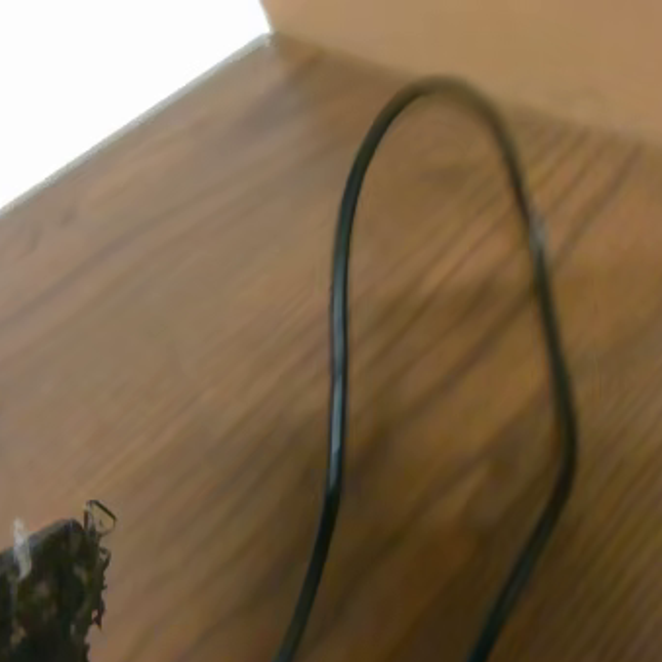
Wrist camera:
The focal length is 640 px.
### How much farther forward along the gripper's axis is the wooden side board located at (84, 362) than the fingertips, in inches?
6.7 inches.

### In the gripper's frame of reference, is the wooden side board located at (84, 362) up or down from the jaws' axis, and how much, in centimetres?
Down by 4.6 centimetres.

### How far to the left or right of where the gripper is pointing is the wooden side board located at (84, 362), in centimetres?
Left by 13.5 centimetres.

